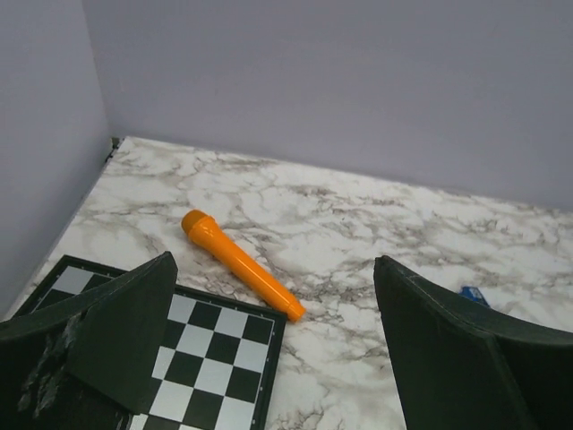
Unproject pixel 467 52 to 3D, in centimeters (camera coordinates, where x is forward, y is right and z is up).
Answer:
(58.5, 30.2, 28.1)

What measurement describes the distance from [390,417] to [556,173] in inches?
25.98

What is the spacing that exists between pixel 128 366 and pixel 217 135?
2.160ft

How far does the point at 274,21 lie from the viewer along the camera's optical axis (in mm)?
563

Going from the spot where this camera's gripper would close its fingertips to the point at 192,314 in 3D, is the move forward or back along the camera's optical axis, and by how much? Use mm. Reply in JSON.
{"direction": "forward", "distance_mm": 302}

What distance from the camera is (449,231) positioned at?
691 mm

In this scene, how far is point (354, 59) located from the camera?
60.2 cm

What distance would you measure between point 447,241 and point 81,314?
26.92 inches

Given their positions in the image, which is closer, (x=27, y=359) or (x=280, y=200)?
(x=27, y=359)

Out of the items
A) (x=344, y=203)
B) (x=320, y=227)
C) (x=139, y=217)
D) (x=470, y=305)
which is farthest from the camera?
(x=344, y=203)

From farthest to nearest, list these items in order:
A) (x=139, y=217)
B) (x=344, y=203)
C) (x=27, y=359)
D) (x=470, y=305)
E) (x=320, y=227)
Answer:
(x=344, y=203)
(x=320, y=227)
(x=139, y=217)
(x=470, y=305)
(x=27, y=359)

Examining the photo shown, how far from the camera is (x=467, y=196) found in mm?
785

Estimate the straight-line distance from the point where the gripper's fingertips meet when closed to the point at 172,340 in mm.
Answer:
330

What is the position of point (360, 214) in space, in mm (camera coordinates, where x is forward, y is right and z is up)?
(676, 138, 9)

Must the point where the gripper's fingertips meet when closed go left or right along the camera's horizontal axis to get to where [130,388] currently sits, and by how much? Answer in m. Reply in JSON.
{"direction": "left", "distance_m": 0.042}

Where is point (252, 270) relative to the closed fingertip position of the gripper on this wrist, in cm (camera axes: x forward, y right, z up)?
(35.4, -4.6, -5.4)

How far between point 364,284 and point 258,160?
1.113 ft

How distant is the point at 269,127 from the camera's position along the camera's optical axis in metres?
0.703

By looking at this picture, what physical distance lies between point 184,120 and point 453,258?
22.81 inches

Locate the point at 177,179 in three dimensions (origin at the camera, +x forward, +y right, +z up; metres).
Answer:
(0.652, -0.207, 0.074)

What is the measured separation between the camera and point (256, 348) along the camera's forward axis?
0.435m

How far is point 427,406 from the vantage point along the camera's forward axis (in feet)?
0.306

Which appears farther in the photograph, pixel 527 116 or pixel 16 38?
pixel 527 116

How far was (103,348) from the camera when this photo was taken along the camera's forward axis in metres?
0.091

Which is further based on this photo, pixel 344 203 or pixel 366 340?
pixel 344 203

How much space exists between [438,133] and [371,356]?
45.9 cm

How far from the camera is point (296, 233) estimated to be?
0.612 meters
